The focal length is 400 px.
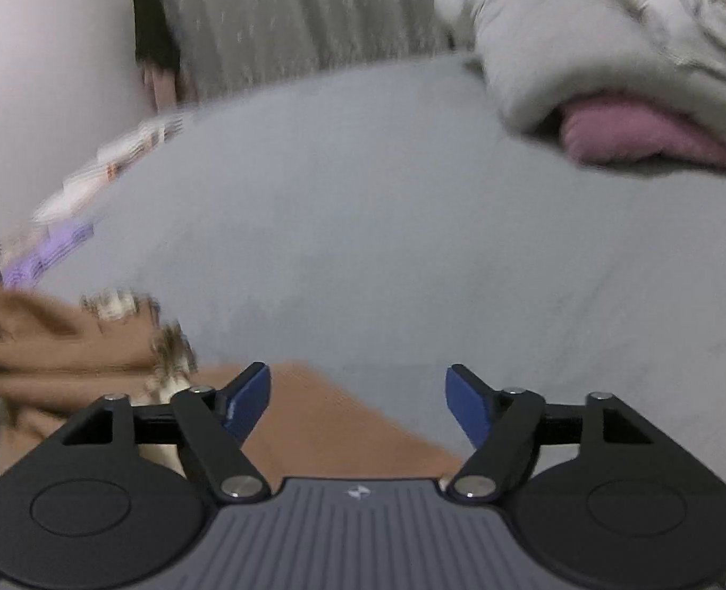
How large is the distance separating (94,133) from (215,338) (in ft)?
7.418

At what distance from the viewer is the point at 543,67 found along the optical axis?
0.404 meters

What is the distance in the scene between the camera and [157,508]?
49 mm

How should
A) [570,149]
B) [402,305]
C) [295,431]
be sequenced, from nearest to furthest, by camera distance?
[295,431] → [402,305] → [570,149]

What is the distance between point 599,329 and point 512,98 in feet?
1.217

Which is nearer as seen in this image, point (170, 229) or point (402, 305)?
point (402, 305)

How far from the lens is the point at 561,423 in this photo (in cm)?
8.2

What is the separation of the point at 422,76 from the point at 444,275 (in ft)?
2.844

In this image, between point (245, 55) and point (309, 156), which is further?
point (245, 55)

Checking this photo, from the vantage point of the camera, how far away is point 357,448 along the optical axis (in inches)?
8.86

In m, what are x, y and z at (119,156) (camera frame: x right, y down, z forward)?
(-0.783, -0.438, 1.045)

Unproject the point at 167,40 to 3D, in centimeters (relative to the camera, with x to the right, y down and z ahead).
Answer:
(-123.5, -158.9, 189.3)

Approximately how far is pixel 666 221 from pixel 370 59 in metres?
2.202

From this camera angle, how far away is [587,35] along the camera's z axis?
362 millimetres

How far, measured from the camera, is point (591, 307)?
0.269 metres

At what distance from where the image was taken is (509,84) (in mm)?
470

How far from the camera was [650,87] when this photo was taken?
32.3cm
